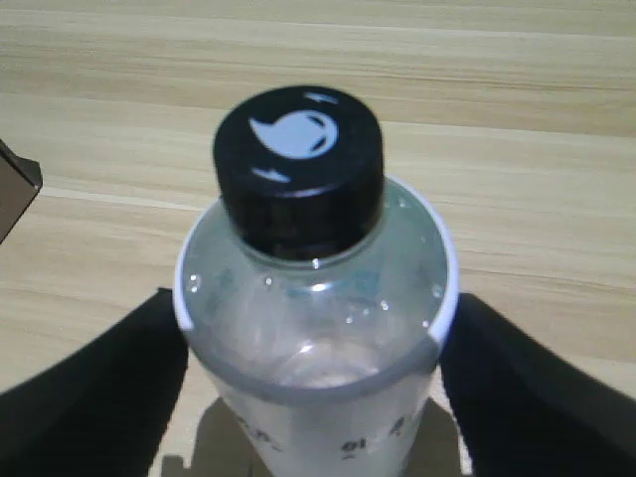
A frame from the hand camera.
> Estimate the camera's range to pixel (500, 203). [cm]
28.2 centimeters
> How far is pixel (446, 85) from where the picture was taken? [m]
0.329 meters
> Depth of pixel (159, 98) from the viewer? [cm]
34.4 centimeters
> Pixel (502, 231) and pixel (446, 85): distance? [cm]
11.2 centimeters
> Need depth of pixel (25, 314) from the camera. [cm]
27.2 centimeters
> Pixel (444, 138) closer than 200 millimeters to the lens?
no
